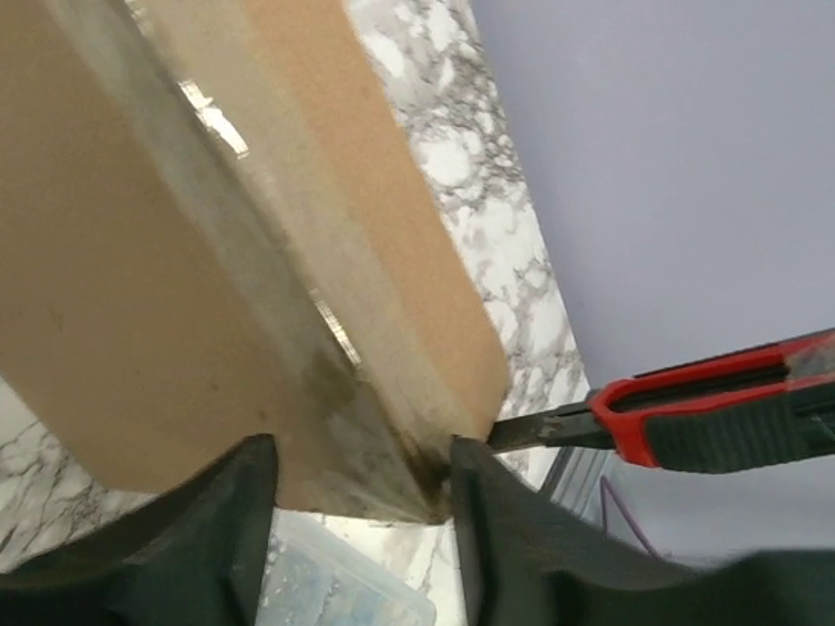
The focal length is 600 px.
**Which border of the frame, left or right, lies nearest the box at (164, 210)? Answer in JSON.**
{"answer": "left"}

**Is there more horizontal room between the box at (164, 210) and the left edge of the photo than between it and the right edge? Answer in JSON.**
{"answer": "no"}

